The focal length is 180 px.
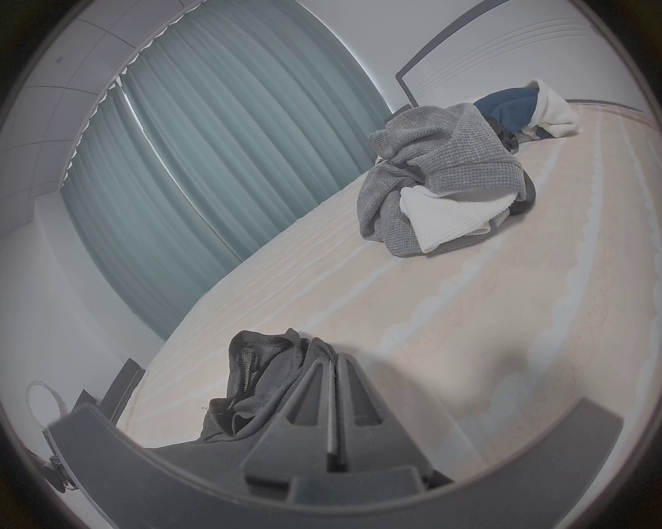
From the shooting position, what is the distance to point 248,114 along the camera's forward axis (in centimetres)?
98.2

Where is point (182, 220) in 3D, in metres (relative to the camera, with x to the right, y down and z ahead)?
(-1.225, -0.369, 1.200)

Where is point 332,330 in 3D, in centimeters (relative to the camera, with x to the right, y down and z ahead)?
(0.2, 6.1, 16.1)

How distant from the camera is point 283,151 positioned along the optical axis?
113.8 cm

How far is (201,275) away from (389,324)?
1.766 metres

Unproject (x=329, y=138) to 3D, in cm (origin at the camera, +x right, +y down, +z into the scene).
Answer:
(-0.3, -93.3, 116.1)

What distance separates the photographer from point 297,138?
3.655 ft

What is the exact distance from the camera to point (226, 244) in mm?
1333

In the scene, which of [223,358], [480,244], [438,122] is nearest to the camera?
[480,244]

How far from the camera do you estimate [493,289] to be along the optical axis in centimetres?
9.4

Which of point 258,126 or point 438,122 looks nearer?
point 438,122

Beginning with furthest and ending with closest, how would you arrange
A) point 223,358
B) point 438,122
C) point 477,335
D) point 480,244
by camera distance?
1. point 223,358
2. point 438,122
3. point 480,244
4. point 477,335

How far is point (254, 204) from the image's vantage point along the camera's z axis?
124.8 cm

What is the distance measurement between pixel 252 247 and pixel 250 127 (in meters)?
0.915

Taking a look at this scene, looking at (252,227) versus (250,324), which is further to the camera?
(252,227)

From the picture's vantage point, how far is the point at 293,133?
1.095m

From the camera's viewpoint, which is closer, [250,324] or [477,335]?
[477,335]

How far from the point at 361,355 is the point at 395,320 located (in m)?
0.037

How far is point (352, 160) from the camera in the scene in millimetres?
1246

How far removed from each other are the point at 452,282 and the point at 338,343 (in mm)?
105

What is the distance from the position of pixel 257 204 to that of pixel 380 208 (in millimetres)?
1245

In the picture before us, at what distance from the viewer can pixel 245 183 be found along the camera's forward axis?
117.8 cm

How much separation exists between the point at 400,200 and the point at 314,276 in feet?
0.543
